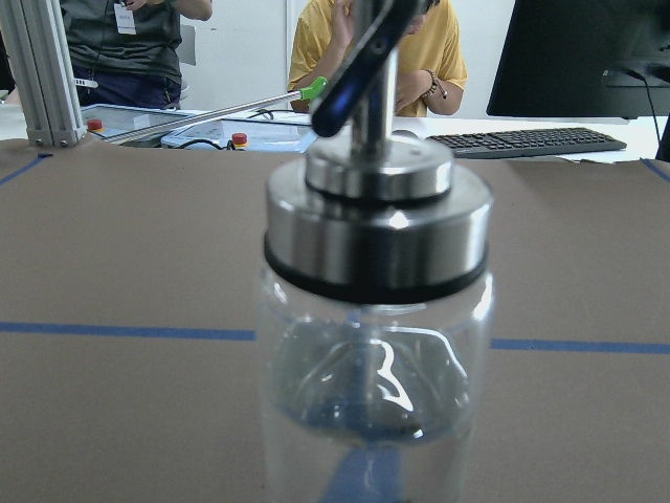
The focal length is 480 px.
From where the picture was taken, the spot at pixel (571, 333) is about 0.334 m away.
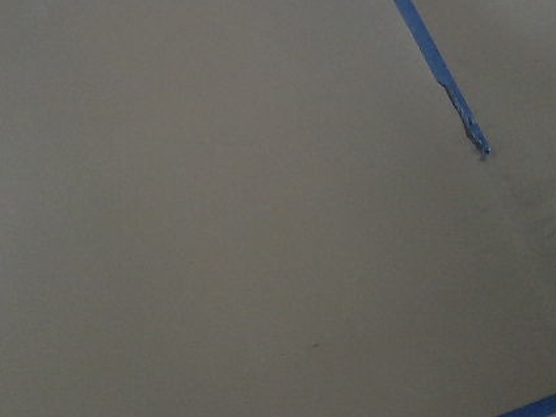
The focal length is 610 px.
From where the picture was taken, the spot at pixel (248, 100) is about 0.410 m away.
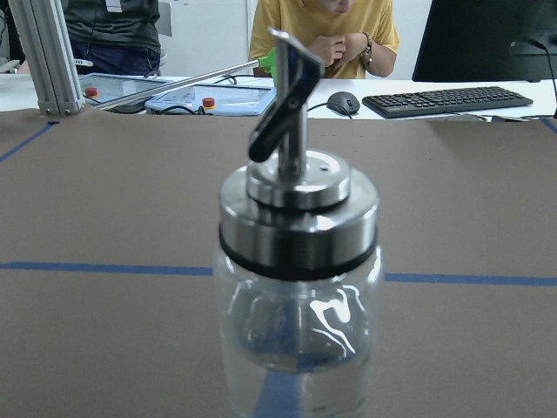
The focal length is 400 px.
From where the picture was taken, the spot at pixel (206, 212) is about 0.425 m away.
